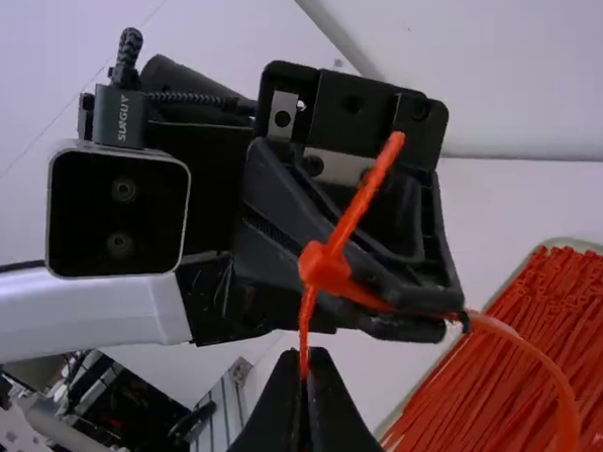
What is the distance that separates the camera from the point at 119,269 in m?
0.131

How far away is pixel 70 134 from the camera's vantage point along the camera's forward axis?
0.712 m

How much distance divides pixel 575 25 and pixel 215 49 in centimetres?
57.3

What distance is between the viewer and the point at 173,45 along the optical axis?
72.8 cm

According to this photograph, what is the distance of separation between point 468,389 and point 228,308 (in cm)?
37.9

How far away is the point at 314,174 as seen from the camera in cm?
13.1

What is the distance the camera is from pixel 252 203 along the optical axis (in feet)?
0.427

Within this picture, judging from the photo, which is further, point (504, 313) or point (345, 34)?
point (345, 34)

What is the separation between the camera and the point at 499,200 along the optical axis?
0.628m

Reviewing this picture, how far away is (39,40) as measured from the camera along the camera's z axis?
675mm

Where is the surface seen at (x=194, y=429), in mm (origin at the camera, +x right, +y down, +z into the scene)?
(-209, 397, 770)

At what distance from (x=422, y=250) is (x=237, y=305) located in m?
0.080

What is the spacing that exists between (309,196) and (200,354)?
2.683 feet

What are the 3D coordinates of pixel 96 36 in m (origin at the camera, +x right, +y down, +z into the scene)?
(-0.361, -0.334, 0.694)

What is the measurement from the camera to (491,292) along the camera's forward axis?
0.510m

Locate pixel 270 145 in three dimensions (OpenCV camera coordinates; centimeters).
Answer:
(-1.0, -2.5, 12.6)

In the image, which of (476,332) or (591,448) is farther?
(476,332)

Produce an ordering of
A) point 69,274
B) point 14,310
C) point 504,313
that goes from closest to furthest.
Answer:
point 69,274 → point 14,310 → point 504,313

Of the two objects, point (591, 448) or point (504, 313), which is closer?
point (591, 448)

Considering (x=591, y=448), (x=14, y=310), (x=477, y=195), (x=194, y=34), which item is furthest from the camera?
(x=194, y=34)

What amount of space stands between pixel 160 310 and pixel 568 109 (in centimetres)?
57.2

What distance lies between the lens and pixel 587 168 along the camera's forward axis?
1.755 ft

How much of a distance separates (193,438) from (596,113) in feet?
2.789
